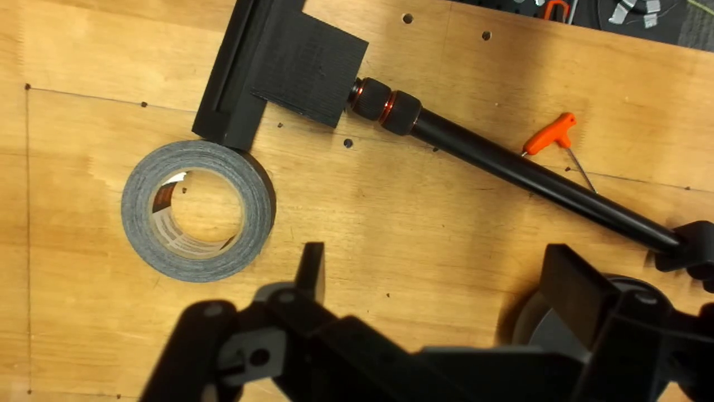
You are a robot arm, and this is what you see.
lens-to-point 73,103 distance ... 14.9 inches.
point 334,36 range from camera ... 13.8 inches.
true distance point 594,77 to the orange hex key at pixel 549,135 ... 3.1 inches.
the orange hex key at pixel 549,135 depth from viewpoint ... 16.4 inches.
distance camera to point 613,179 ... 17.4 inches.
farther one between point 558,262 and point 688,149 ... Point 688,149.
point 140,166 camera range ... 13.7 inches.
